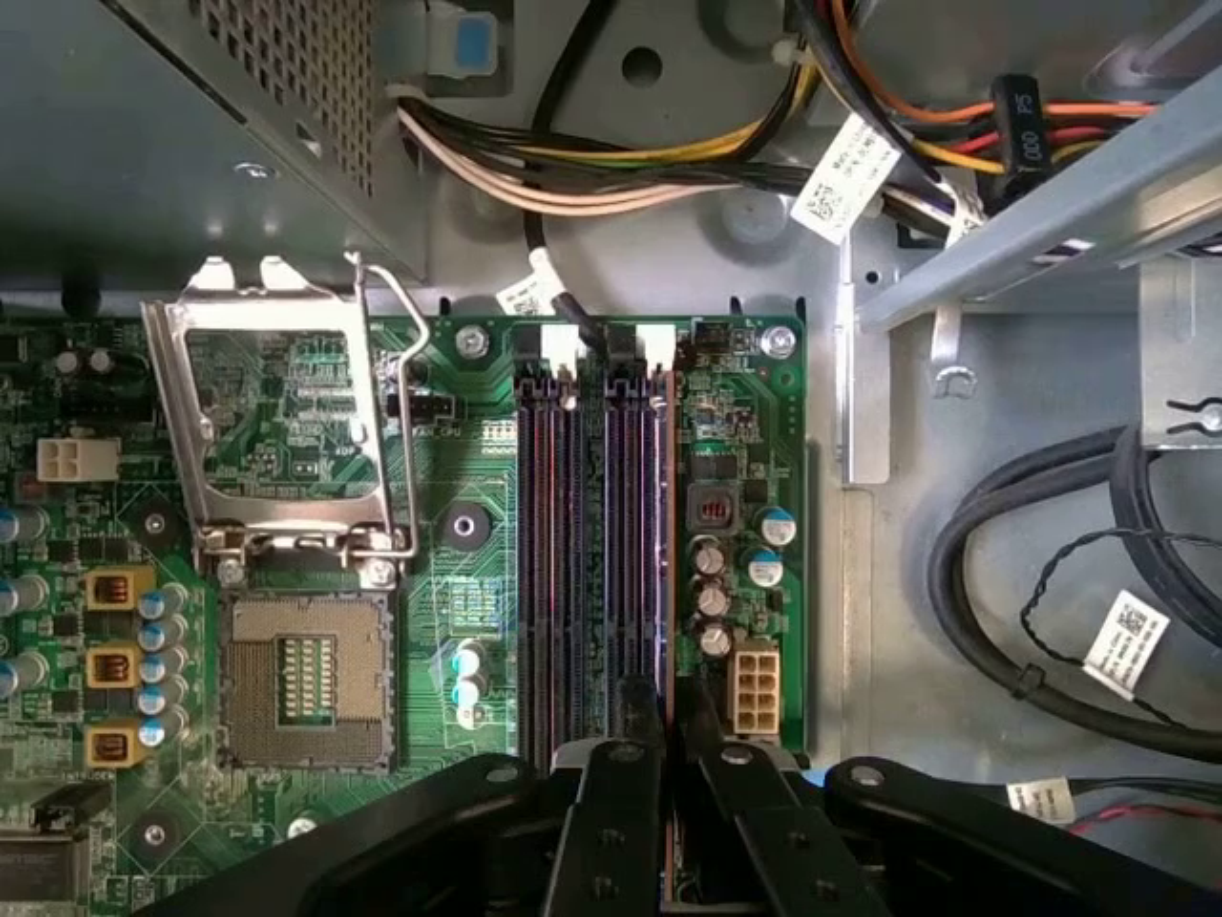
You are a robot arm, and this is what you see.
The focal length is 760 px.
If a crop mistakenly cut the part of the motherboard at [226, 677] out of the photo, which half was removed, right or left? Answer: left
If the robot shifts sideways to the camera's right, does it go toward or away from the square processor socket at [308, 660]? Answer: away from
